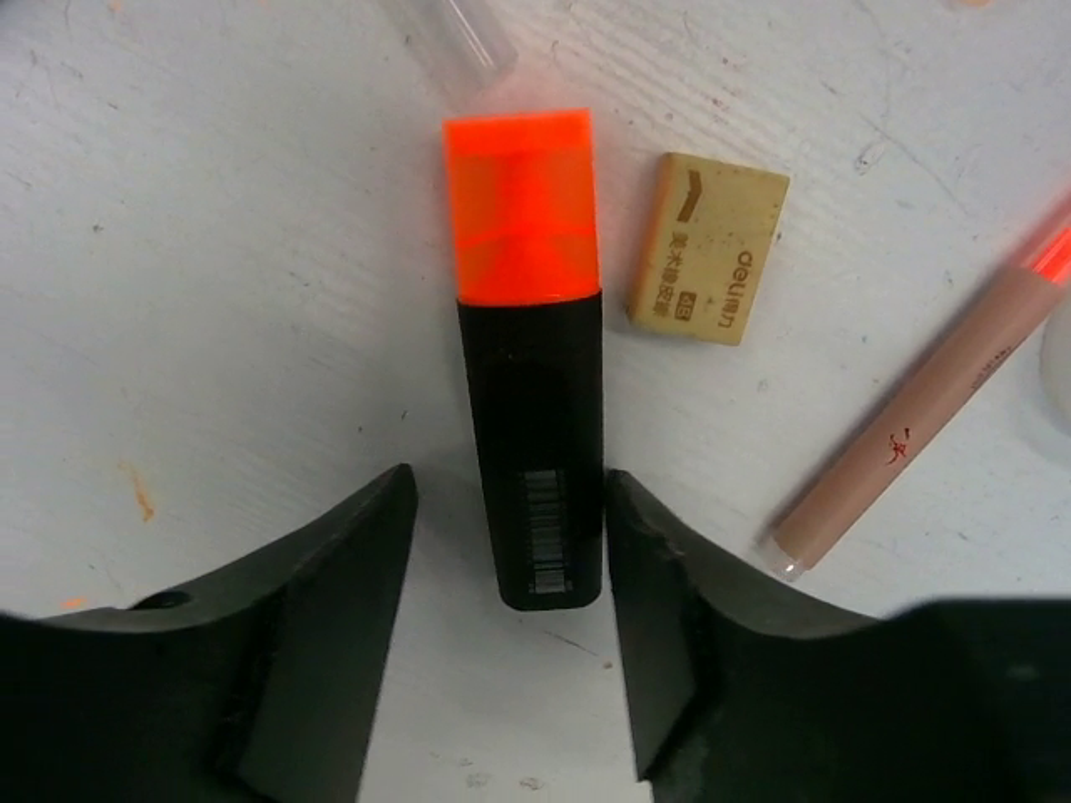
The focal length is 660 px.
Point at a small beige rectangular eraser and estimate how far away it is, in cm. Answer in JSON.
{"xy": [715, 216], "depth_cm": 11.7}
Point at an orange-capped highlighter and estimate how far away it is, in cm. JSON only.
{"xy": [519, 171], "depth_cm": 11.0}
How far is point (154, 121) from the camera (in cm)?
12.1
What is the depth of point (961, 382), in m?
0.13
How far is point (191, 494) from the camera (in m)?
0.15
